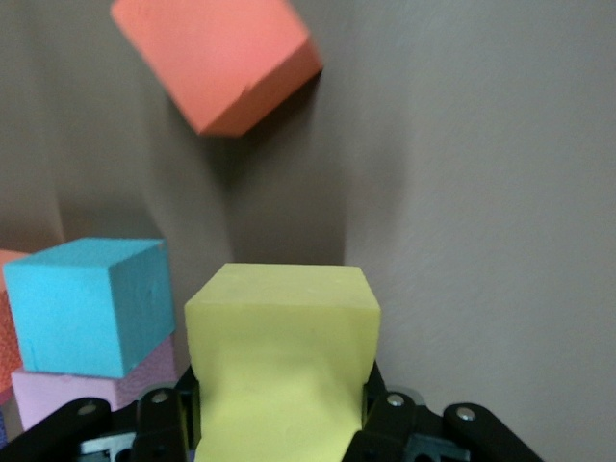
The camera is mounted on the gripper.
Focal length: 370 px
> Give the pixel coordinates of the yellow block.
(283, 337)
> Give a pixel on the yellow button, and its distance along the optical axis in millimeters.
Not in view.
